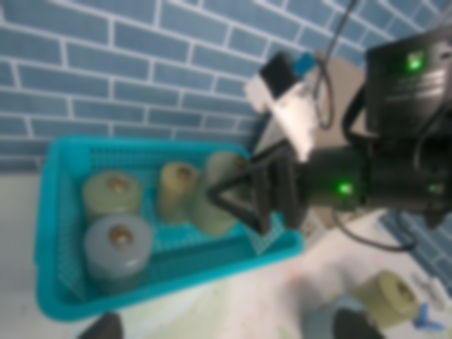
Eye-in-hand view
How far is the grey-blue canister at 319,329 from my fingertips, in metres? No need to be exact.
About 0.33 meters from the grey-blue canister at 319,329.
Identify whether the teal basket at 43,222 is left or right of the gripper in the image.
Left, as far as I can tell.
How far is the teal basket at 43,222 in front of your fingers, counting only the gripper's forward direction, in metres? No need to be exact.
Around 0.15 meters forward.
